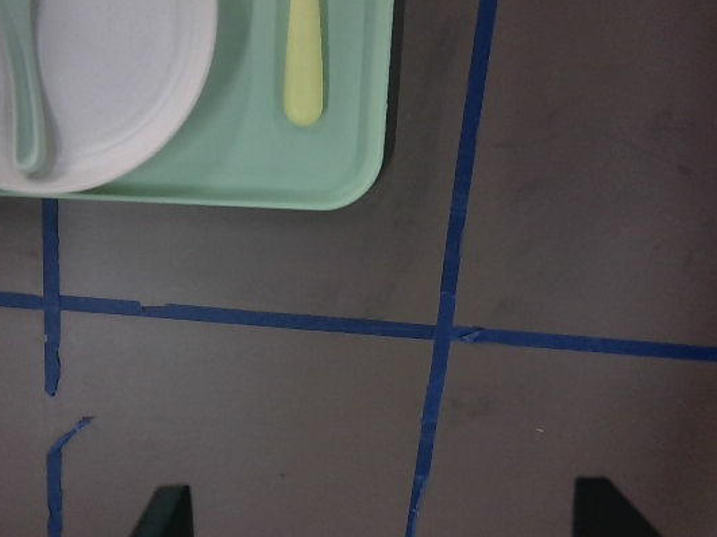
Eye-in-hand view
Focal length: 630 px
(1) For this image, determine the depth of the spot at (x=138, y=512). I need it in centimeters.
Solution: 42.0
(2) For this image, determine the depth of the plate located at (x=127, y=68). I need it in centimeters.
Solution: 34.9
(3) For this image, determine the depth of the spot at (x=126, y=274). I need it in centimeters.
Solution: 37.9
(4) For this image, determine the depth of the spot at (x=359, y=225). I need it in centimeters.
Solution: 37.9
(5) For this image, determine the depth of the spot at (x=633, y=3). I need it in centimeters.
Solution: 35.6
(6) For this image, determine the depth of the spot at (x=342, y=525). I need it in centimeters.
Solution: 42.9
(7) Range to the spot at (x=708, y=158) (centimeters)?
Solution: 37.9
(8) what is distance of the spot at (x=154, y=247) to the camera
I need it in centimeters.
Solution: 37.6
